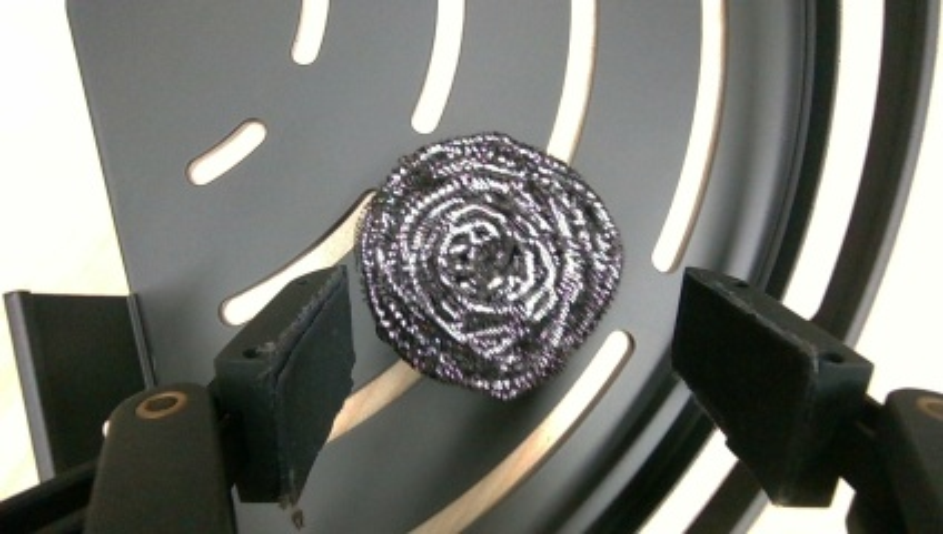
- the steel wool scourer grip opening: 5.6 cm
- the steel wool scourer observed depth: 9.9 cm
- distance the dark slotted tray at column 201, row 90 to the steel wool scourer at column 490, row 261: 10.6 cm
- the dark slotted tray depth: 14.1 cm
